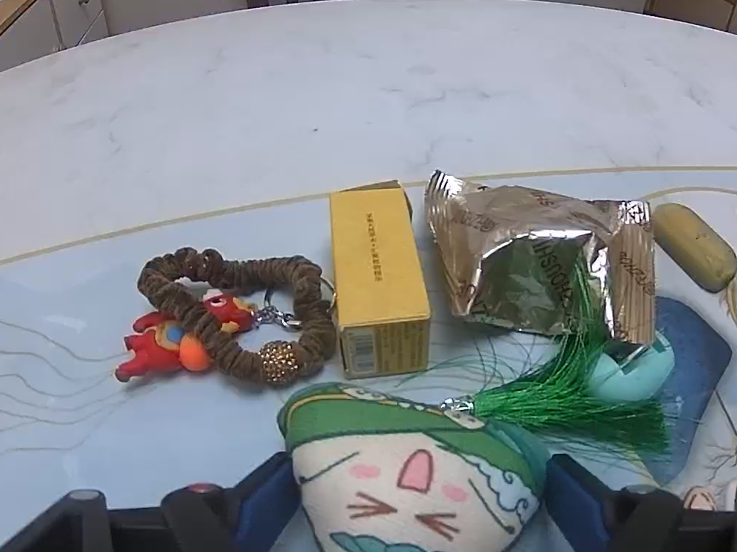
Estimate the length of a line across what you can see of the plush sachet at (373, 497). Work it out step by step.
Real size: about 6.1 cm
Edges: (294, 477), (519, 536)
Apparent size = sqrt((519 - 294)^2 + (536 - 477)^2) = 233 px
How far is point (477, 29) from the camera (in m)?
0.412
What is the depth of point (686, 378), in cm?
20.7
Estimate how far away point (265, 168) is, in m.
0.273
